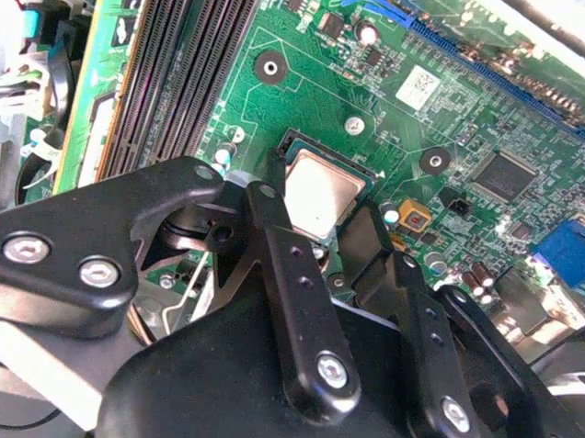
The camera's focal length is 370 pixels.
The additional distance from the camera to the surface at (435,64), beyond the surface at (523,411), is 4.1cm.
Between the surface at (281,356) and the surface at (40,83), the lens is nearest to the surface at (281,356).
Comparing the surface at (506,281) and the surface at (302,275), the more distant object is the surface at (506,281).
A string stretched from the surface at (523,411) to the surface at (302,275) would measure 6.6cm.
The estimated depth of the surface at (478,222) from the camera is 16.3cm.
